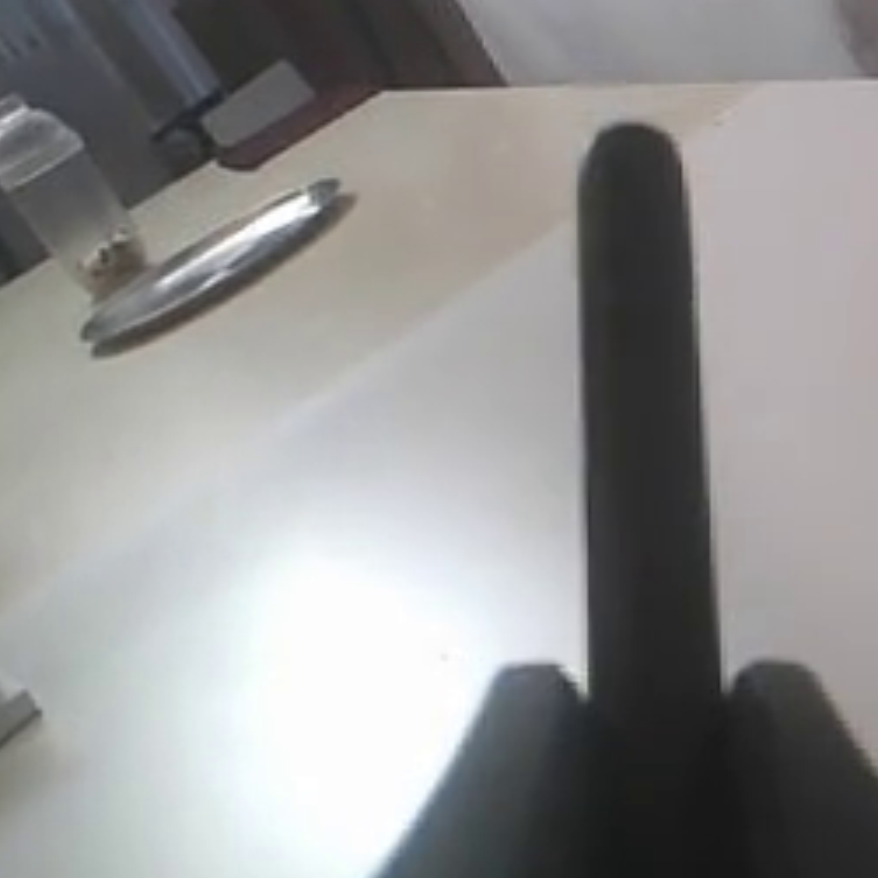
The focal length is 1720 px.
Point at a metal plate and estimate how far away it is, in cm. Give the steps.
Location: (250, 246)
Opposite edges: (84, 337), (347, 192)
Apparent size = sqrt((347 - 84)^2 + (337 - 192)^2) = 300 px
Real size: about 27.0 cm
Depth = focal length * real size / apparent size = 1720 * 27.0 / 300 = 154.8 cm
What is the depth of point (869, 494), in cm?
53.0
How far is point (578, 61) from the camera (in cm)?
187.5
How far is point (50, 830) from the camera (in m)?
0.633
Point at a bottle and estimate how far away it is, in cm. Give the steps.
Location: (40, 159)
Opposite edges: (27, 217), (97, 165)
Apparent size = sqrt((97 - 27)^2 + (217 - 165)^2) = 87 px
Real size: about 8.9 cm
Depth = focal length * real size / apparent size = 1720 * 8.9 / 87 = 176.0 cm
